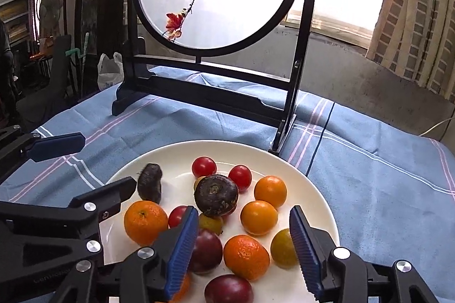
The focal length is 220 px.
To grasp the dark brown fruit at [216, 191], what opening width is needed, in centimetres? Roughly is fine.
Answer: 4 cm
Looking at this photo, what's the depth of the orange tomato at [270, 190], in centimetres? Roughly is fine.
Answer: 24 cm
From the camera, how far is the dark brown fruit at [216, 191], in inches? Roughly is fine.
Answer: 8 in
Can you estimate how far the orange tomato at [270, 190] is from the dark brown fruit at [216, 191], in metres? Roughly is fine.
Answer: 0.06 m
